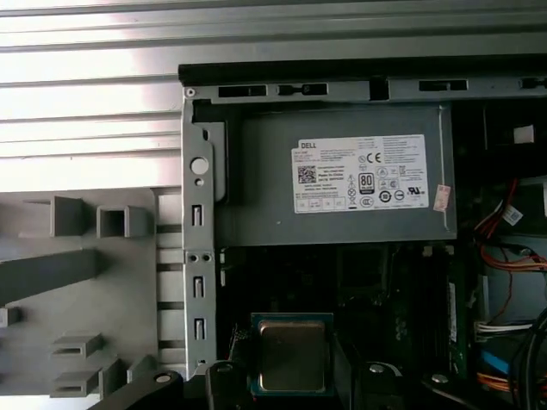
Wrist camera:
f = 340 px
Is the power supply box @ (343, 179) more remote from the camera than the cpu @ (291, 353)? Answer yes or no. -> Yes.
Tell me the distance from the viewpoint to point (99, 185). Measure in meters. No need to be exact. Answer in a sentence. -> The z-distance from the camera to point (99, 185) is 0.36m.
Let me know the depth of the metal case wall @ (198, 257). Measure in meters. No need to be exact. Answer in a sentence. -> In camera coordinates, the metal case wall @ (198, 257) has a depth of 0.18m.
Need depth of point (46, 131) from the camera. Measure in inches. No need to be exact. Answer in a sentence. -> Point (46, 131) has a depth from the camera of 14in.
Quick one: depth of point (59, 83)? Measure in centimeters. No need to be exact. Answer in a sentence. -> Looking through the camera, point (59, 83) is about 36cm away.
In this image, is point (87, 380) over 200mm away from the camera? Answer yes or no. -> Yes.
